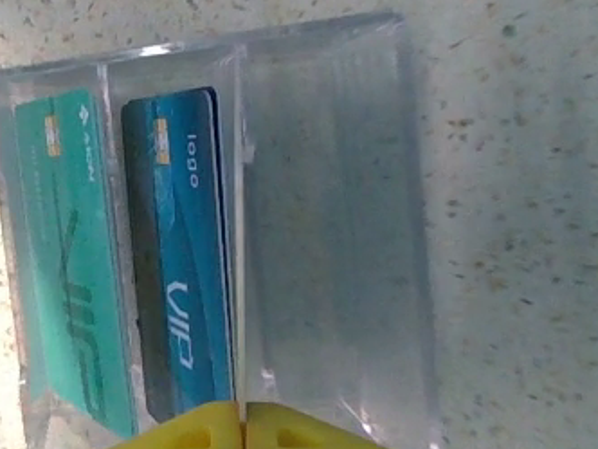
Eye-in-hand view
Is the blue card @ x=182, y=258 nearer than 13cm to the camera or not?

No.

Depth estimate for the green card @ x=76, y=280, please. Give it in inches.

~7.2in.

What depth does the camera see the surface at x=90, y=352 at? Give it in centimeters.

~18.3cm.

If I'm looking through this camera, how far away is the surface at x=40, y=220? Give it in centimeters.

~19.6cm.

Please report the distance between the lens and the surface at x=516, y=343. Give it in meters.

~0.208m.

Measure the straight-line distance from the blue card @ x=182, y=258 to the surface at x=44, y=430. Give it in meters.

~0.097m.

